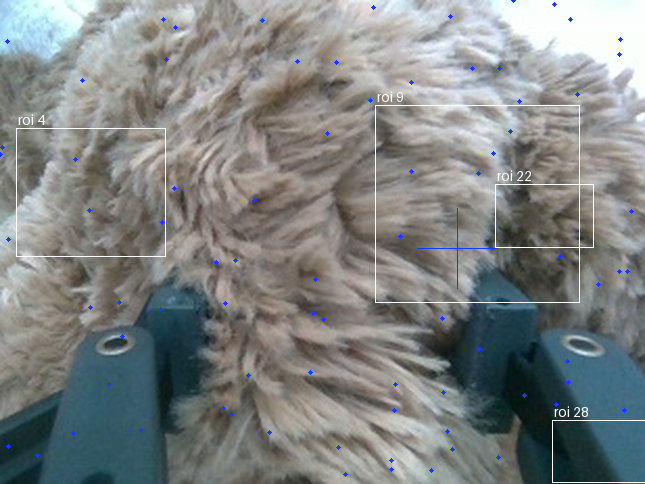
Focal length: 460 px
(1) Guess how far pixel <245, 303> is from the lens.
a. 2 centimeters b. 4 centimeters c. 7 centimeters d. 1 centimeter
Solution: c. 7 centimeters
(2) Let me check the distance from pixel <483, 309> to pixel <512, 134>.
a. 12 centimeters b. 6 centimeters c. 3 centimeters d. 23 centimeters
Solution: c. 3 centimeters
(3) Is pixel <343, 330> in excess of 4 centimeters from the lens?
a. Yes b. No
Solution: a. Yes
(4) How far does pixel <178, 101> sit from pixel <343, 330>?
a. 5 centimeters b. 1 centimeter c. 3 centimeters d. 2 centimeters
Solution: a. 5 centimeters
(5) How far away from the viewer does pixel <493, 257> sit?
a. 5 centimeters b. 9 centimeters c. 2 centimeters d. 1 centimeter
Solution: b. 9 centimeters
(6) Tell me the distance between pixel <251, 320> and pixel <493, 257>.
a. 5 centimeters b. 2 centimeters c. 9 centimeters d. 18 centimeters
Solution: a. 5 centimeters
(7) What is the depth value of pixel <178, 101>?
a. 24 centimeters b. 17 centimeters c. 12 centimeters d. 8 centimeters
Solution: d. 8 centimeters
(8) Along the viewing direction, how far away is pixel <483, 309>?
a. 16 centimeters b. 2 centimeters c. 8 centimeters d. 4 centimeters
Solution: c. 8 centimeters
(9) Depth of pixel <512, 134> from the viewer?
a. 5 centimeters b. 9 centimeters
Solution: b. 9 centimeters
